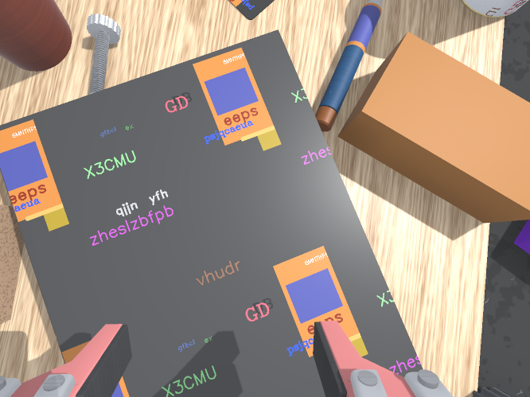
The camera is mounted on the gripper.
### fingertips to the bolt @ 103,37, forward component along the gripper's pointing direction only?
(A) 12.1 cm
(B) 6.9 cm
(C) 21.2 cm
(A)

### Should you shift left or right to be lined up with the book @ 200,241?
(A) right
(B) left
(B)

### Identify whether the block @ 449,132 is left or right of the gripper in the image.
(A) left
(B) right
(B)

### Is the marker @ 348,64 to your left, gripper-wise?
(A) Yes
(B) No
(B)

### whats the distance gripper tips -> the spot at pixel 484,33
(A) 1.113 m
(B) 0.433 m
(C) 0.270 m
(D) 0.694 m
(C)

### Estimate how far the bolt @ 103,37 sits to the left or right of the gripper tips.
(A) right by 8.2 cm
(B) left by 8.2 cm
(B)

